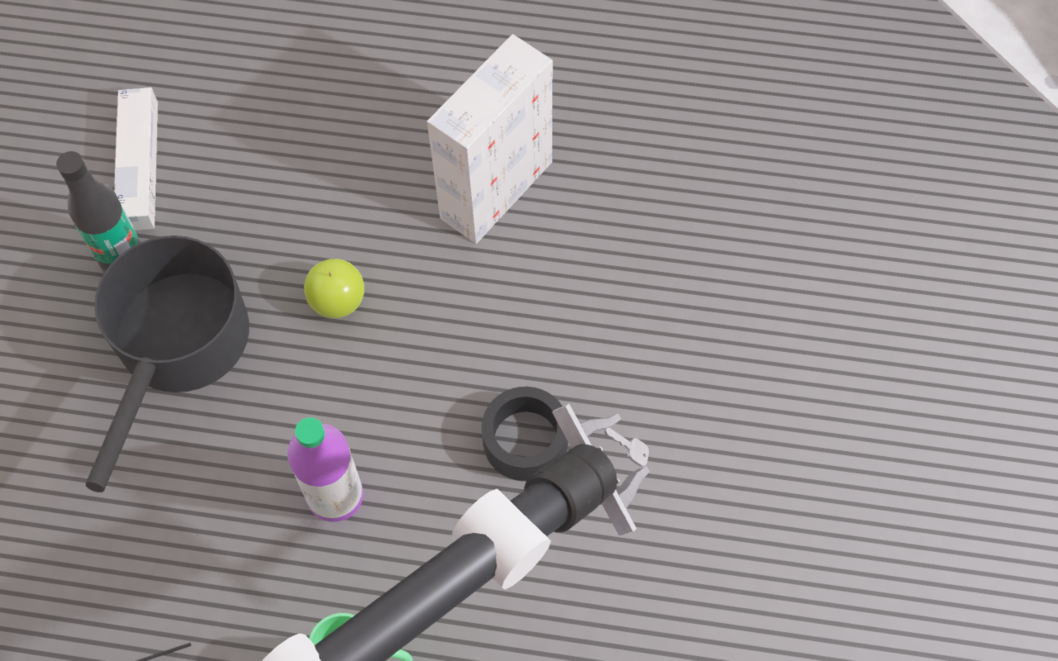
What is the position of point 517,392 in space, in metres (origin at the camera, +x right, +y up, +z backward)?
(-0.014, -0.074, -1.775)

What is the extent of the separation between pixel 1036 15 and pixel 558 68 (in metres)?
0.660

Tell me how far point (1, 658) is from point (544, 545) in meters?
0.750

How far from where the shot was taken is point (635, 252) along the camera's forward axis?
1.908m

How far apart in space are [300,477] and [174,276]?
0.403 metres

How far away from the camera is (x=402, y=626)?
4.020 ft

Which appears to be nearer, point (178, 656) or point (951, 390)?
point (178, 656)

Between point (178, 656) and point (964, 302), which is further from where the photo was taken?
point (964, 302)

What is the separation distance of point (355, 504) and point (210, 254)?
36.1 cm

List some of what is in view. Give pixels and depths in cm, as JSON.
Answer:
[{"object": "key", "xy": [633, 446], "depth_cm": 146.1}]

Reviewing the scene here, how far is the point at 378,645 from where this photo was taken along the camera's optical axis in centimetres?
121.2

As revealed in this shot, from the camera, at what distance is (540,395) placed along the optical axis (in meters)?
1.774

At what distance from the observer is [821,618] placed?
1.703 meters

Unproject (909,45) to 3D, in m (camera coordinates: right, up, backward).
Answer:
(0.520, 0.390, -2.040)

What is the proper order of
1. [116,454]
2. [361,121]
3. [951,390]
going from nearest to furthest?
[116,454]
[951,390]
[361,121]

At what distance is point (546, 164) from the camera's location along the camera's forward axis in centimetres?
195.6

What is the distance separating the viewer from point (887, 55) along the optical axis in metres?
2.032

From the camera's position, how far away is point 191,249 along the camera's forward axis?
184.1 centimetres
